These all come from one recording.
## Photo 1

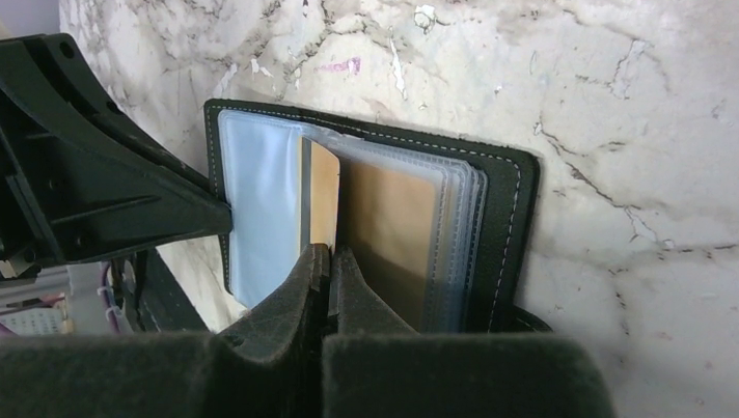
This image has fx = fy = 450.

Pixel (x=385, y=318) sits 86 millimetres from the camera.
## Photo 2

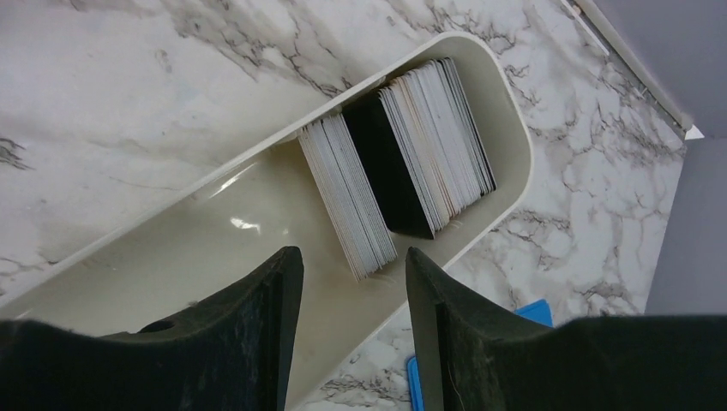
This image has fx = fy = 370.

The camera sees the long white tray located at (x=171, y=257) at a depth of 199 millimetres.
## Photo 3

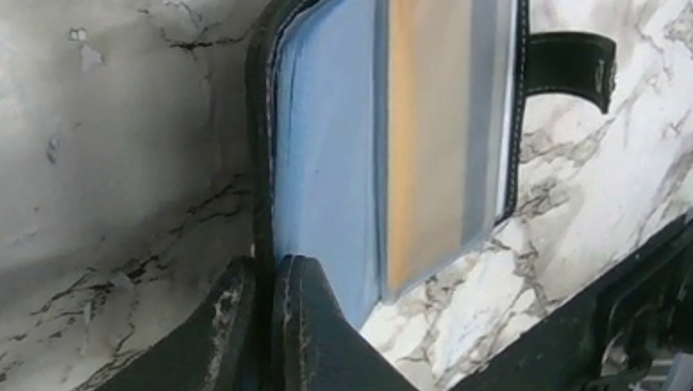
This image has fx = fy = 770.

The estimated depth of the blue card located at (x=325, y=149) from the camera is 167 millimetres.
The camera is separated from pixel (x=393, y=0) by 181 millimetres.
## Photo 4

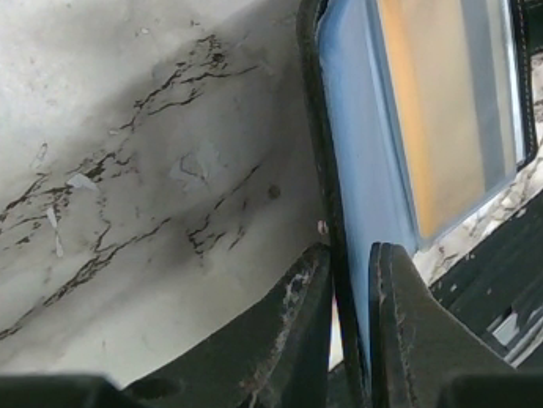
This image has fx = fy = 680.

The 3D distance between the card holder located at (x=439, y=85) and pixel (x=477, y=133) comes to 30 millimetres.
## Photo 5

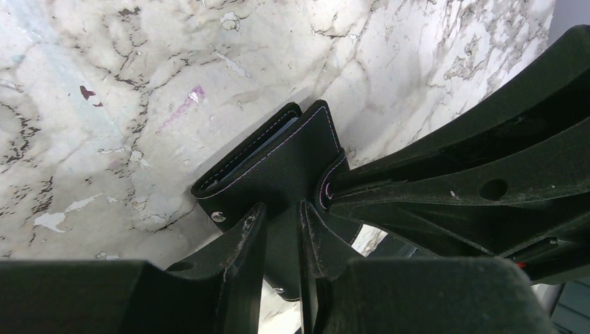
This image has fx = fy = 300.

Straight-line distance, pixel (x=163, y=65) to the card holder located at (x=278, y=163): 65 millimetres.
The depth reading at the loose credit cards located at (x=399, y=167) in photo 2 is 205 millimetres.
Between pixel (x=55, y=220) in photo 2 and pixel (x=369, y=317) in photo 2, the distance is 159 millimetres.
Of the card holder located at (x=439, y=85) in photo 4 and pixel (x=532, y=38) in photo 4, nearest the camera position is the card holder located at (x=439, y=85) in photo 4.
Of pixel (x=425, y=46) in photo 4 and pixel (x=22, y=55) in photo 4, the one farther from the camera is pixel (x=425, y=46) in photo 4.
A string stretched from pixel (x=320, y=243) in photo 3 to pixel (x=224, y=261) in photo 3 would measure 29 millimetres.
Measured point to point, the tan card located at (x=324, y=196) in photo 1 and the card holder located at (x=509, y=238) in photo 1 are 69 millimetres apart.
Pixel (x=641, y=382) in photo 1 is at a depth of 103 millimetres.
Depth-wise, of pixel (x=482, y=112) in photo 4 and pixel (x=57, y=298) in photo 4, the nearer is pixel (x=57, y=298) in photo 4.
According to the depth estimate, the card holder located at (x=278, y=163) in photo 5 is 148 millimetres from the camera.
